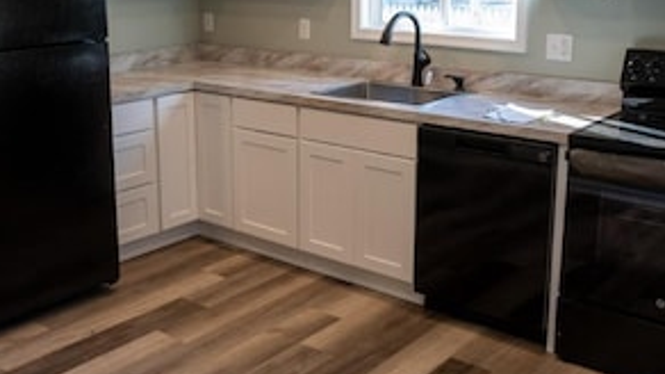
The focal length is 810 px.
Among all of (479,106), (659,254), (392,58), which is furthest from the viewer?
(392,58)

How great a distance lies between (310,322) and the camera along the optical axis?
142 inches

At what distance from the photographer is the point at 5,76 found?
10.6 feet

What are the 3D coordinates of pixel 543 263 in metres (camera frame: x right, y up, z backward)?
(0.81, -0.29, -3.26)

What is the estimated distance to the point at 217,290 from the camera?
392cm

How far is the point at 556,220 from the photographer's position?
3.19 m

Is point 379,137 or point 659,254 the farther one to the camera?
point 379,137

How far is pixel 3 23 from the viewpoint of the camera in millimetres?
3172

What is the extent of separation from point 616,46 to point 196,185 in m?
2.24

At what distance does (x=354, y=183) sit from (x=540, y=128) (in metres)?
0.95

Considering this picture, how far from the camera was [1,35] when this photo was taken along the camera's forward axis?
3.17m

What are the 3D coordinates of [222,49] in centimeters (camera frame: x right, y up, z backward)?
(-70, 87, -501)

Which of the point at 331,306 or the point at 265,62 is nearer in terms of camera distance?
the point at 331,306

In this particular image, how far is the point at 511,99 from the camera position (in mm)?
3763

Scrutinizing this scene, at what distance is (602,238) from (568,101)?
0.85m

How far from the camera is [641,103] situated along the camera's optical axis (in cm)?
344

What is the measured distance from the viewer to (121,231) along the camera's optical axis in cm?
412

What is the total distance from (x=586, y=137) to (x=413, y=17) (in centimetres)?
131

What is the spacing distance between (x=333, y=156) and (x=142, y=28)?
5.56 feet

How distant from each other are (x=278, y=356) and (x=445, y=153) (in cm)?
107

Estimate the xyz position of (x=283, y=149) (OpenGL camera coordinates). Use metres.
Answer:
(-0.25, 0.19, -4.00)

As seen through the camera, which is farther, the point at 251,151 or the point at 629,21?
the point at 251,151

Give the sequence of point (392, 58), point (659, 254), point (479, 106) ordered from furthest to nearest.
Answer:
point (392, 58)
point (479, 106)
point (659, 254)
